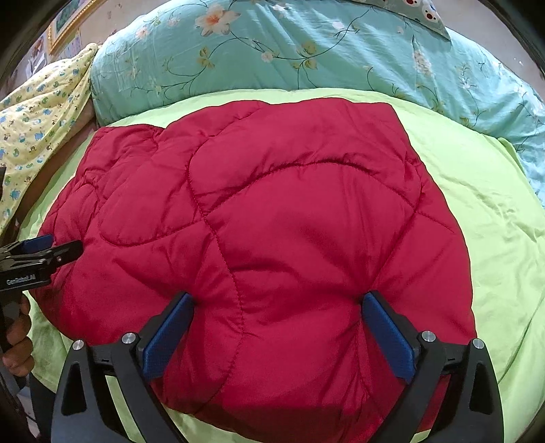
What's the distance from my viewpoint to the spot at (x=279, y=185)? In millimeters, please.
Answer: 113 mm.
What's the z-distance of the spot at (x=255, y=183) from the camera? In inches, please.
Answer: 4.6 in.
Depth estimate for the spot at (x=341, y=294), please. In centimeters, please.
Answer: 9.4 cm.
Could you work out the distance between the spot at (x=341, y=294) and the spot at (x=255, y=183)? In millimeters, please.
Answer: 75 mm.
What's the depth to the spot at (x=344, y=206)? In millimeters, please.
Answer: 103 mm.
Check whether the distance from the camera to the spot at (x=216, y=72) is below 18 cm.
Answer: No.
